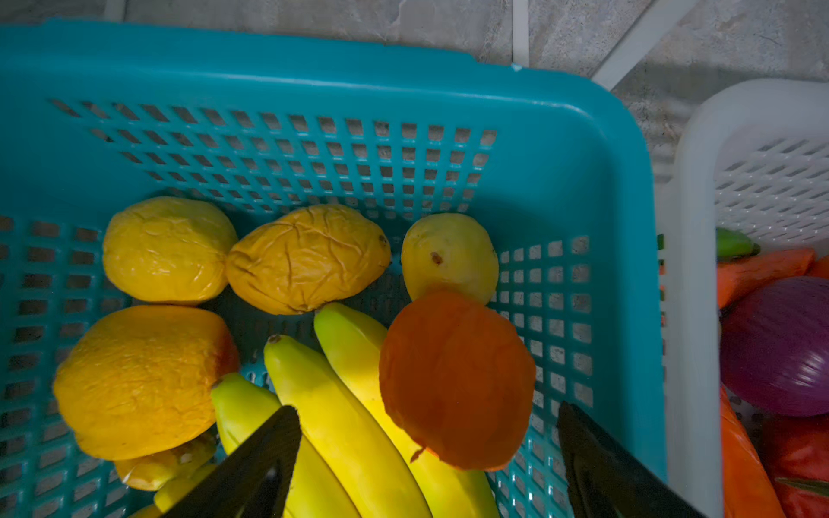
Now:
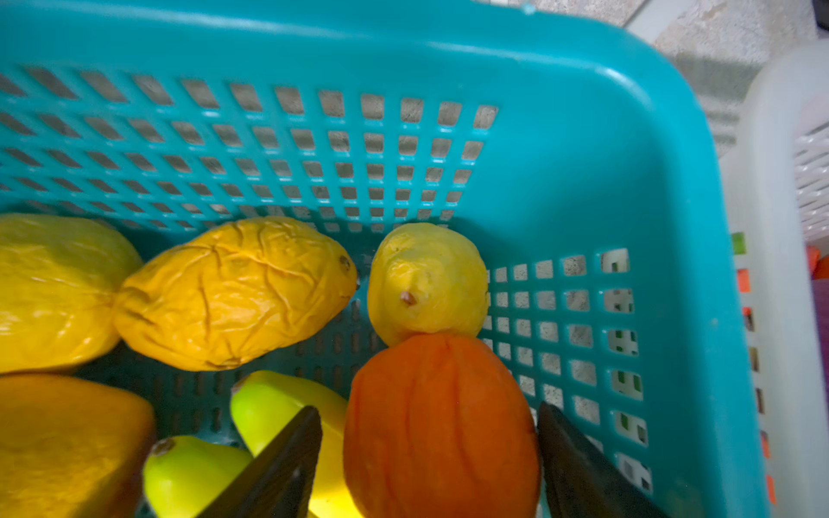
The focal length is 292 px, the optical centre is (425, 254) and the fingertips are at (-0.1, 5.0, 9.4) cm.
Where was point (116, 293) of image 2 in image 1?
[227, 254]
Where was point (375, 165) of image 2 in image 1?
[409, 169]
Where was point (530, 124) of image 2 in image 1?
[521, 143]
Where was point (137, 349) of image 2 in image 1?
[240, 293]
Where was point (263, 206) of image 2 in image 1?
[324, 196]
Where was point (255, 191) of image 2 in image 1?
[321, 185]
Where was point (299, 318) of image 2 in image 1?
[351, 278]
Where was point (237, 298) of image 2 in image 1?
[310, 261]
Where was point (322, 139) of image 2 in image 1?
[372, 151]
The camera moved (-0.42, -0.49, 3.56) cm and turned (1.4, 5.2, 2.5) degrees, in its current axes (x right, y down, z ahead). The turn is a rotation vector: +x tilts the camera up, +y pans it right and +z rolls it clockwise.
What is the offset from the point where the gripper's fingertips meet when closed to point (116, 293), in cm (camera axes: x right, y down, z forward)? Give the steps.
Same point in image 1: (227, 254)
Lens distortion: small
Corrected for the turn = (227, 254) rotated by (-1.4, -5.2, -2.5) degrees = (186, 271)
Parallax in x = 186 - 116 = 70 px
Pixels from centre = 186 - 425 = -239 px
Depth = (focal length * move right - pixels from centre * move ahead) / parallax = (292 * (-0.42) - (-239) * 3.56) / 70 = (-122.64 - (-850.84)) / 70 = 728.2 / 70 = 10.4 cm
Right of the camera = (x - centre x) * depth / focal length = (116 - 425) * 10.4 / 292 = -11.0 cm
Down from the camera = (y - centre y) * depth / focal length = (293 - 254) * 10.4 / 292 = 1.4 cm
From the fingertips = (right, down, depth) - fingertips = (-11.0, 1.4, 10.4) - (-0.1, 5.0, 9.4) = (-10.9, -3.6, 1.0) cm
Is that point where the fingertips would close? no
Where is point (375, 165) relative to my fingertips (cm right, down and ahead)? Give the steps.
Same point in image 1: (409, 169)
Lens distortion: small, but non-square pixels can throw off triangulation
Depth by eye ~ 10.2 cm
Right of the camera ~ -1.7 cm
Down from the camera ~ -2.9 cm
From the fingertips = (right, down, depth) - fingertips = (-1.7, -2.9, 10.2) - (-0.1, 5.0, 9.4) = (-1.6, -7.9, 0.8) cm
Is that point where the fingertips would close? no
